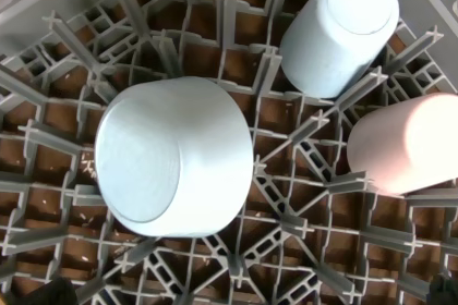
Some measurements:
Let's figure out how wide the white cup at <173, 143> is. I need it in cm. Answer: 10.9 cm.
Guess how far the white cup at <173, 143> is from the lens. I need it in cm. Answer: 20.6 cm.
